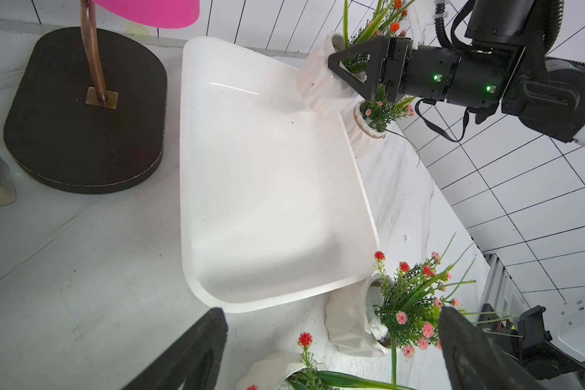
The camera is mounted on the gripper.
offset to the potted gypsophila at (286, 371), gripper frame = left 35 millimeters, down 135 millimeters and forward 47 millimeters
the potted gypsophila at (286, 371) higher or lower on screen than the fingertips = lower
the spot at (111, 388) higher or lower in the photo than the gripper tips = lower
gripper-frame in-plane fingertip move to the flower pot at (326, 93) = right 2 millimeters and up 54 millimeters
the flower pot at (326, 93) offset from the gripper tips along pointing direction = 301 millimeters
